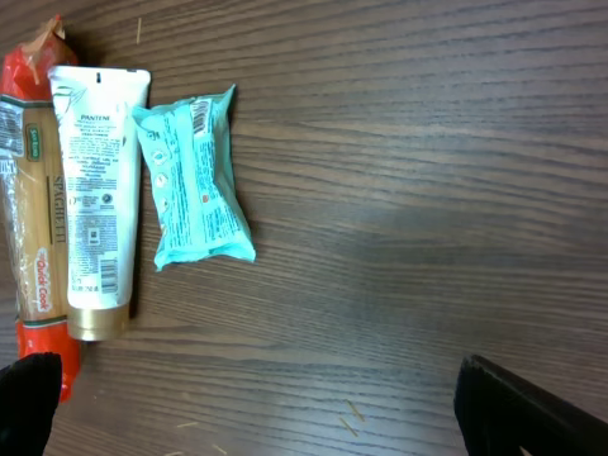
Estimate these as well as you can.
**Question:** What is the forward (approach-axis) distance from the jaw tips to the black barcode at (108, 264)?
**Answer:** 205 mm or so.

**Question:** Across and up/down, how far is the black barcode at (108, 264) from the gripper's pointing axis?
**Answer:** It's 115 mm left and 88 mm down in the gripper's frame.

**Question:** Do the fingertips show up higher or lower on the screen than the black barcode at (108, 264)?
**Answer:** In the image, the fingertips appear lower than the black barcode at (108, 264).

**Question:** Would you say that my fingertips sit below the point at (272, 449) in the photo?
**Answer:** No.

